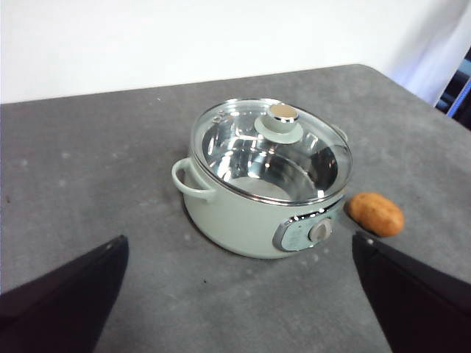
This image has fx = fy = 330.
how far ahead of the gripper tips is the pot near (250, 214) along its axis
A rough figure will do. -> 26 cm.
To center the gripper on the pot, go left or right? -> Right.
